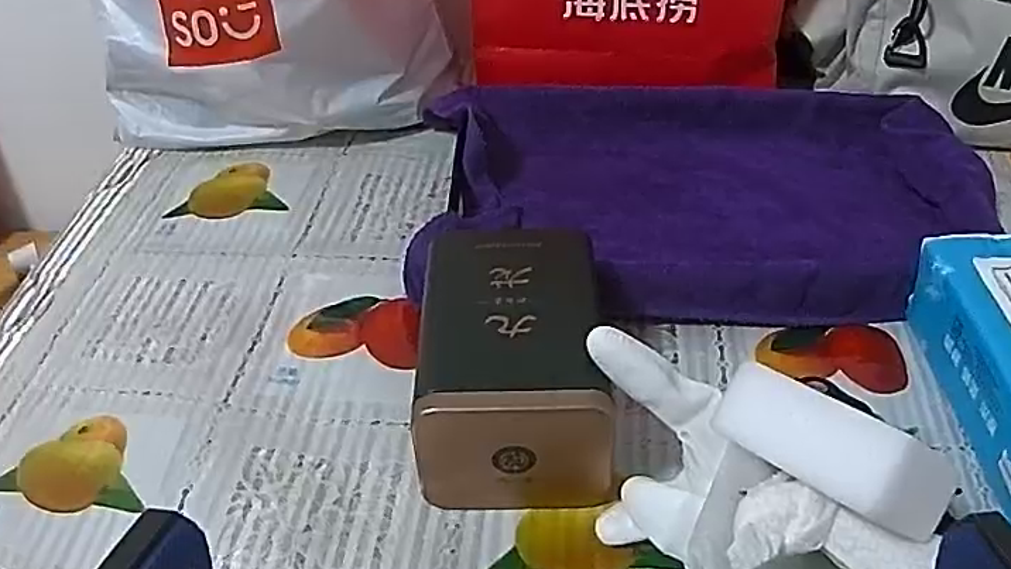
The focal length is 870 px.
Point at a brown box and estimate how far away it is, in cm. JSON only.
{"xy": [510, 372], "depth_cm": 34.5}
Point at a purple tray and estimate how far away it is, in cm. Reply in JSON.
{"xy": [719, 181], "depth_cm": 57.5}
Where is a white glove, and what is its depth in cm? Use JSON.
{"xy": [746, 470], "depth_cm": 31.6}
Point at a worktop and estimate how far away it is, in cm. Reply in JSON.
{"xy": [309, 562], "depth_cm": 33.5}
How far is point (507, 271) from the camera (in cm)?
39.5
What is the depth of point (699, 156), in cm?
59.8
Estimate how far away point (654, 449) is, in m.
0.395
